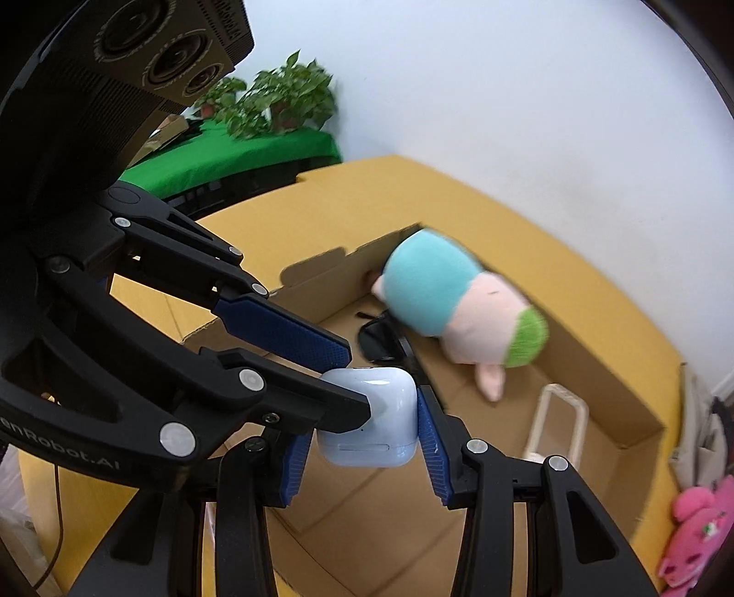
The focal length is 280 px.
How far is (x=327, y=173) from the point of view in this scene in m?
0.648

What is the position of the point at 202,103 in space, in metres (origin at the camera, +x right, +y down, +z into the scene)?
(-1.063, -1.405, 1.226)

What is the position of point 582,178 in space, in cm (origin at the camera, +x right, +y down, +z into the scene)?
(51.6, -32.5, 45.4)

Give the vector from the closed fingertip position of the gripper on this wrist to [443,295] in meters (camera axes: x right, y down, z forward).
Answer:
(0.073, -0.056, 0.126)

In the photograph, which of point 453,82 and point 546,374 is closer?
point 546,374

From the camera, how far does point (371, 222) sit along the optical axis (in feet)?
1.648

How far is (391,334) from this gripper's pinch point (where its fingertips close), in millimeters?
185

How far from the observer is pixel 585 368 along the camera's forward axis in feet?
0.829

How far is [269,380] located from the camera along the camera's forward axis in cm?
7.4

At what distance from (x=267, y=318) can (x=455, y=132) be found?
0.805 m

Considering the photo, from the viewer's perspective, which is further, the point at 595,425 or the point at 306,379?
the point at 595,425

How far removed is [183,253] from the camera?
87 millimetres

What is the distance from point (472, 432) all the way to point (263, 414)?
25.0 centimetres

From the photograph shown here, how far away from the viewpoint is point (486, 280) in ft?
0.842

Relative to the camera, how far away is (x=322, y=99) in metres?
0.804

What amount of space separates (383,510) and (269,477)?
188 millimetres

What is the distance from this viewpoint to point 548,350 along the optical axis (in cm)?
28.8

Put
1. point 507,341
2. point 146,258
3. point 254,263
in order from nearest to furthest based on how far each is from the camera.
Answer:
point 146,258 → point 507,341 → point 254,263

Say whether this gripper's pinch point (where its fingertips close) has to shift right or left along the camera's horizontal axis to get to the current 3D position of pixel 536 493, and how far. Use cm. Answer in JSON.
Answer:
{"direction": "right", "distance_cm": 4.9}

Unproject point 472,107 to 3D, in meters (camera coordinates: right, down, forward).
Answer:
(0.290, -0.557, 0.560)

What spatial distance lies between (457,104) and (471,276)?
0.651 m

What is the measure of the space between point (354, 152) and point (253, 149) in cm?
38.1

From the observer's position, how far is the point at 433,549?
0.179 meters

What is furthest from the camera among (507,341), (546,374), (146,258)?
(546,374)

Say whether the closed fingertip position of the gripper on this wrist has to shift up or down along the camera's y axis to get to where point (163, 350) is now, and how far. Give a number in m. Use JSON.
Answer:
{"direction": "up", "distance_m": 0.030}

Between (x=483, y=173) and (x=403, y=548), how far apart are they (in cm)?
81.6

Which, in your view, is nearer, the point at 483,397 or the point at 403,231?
the point at 483,397
